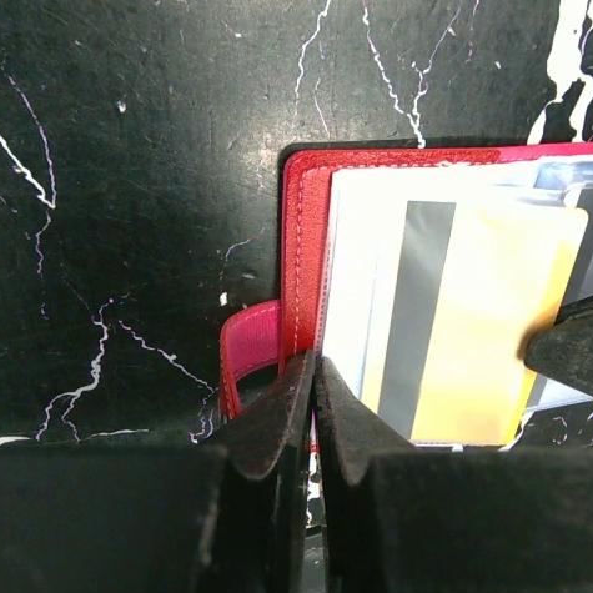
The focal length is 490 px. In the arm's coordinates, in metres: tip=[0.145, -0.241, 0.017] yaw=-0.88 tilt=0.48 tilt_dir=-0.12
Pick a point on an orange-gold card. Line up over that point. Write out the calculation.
Orange-gold card: at (490, 325)
Going straight down, the gripper lands at: (307, 357)
Offset right in the picture: about 0.051 m
Offset up in the picture: about 0.013 m
Picture right, in the arm's axes = (cos(yaw), sin(yaw)) = (cos(-0.88), sin(-0.88)) = (0.637, -0.771)
Picture up, in the arm's axes = (-sin(yaw), cos(yaw)) = (0.771, 0.637)
Move = offset right * picture right + offset up * picture up = 0.051 * (0.637, -0.771) + 0.013 * (0.771, 0.637) = (0.043, -0.031) m
Target = tip + move = (0.145, -0.241) + (0.043, -0.031) = (0.188, -0.272) m
Length of the move = sqrt(0.043^2 + (-0.031)^2) = 0.053 m
Lined up to begin with (within 0.02 m)? 0.053 >= 0.02, so no
